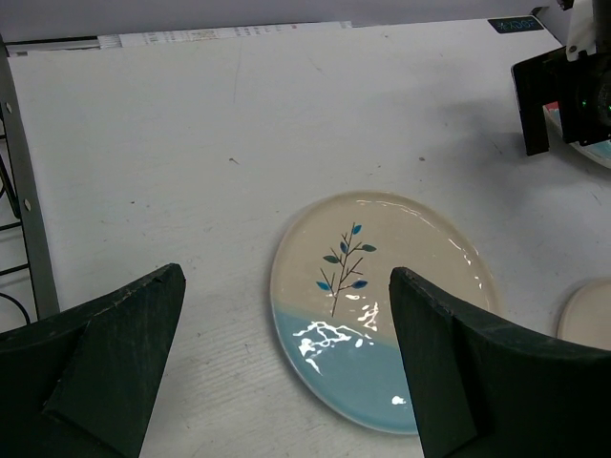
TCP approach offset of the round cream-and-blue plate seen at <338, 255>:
11.0cm
